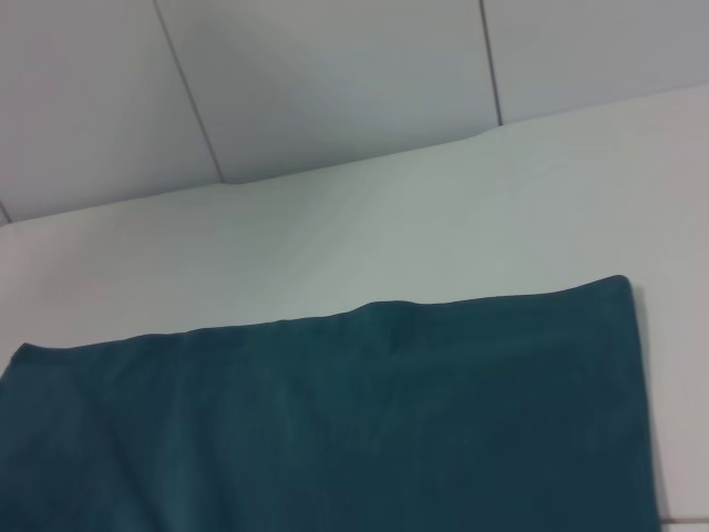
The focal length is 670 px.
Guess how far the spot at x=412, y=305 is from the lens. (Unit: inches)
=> ~19.4 in
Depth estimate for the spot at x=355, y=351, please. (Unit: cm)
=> ~46.9 cm
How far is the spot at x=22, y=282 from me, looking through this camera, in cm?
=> ~80.1 cm
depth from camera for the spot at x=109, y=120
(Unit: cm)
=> ~91.6 cm
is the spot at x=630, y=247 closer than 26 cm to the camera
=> no
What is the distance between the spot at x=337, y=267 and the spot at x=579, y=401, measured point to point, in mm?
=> ~287 mm
